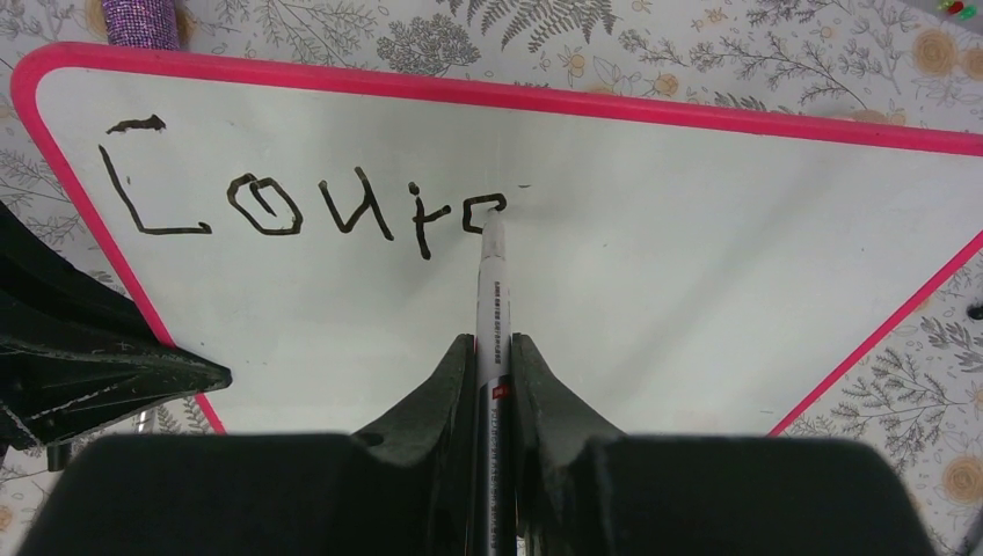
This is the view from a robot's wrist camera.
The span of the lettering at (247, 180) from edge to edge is 0.028 m.
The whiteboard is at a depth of 0.195 m.
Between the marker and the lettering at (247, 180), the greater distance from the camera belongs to the lettering.
